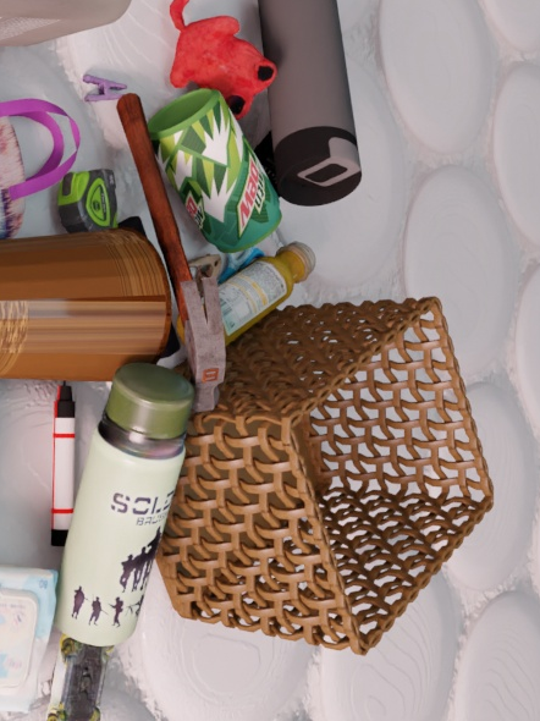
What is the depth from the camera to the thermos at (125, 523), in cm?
91.2
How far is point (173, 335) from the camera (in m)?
1.044
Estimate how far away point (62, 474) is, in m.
0.957
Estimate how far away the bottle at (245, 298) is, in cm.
111.0
